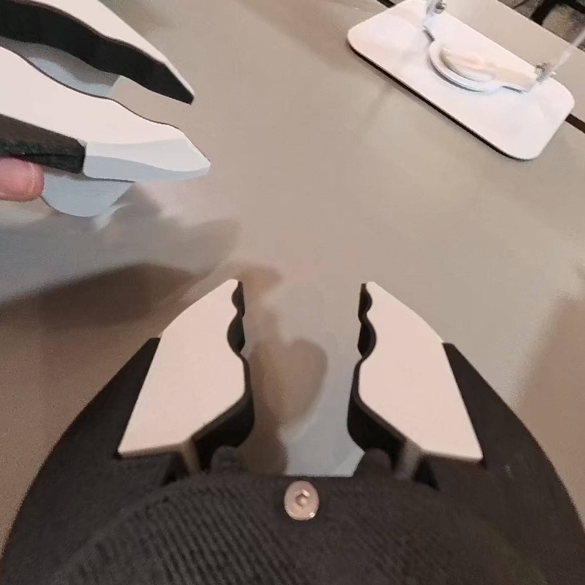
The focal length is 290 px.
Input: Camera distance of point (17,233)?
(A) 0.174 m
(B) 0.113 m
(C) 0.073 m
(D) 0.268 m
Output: (A) 0.174 m
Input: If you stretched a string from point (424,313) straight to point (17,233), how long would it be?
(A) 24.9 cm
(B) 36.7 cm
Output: (A) 24.9 cm
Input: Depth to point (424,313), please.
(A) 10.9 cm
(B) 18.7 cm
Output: (B) 18.7 cm
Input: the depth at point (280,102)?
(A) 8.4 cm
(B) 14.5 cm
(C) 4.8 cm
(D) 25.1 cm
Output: (D) 25.1 cm
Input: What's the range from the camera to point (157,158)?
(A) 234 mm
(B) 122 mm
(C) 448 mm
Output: (B) 122 mm
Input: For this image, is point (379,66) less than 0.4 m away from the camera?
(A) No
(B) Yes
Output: (B) Yes
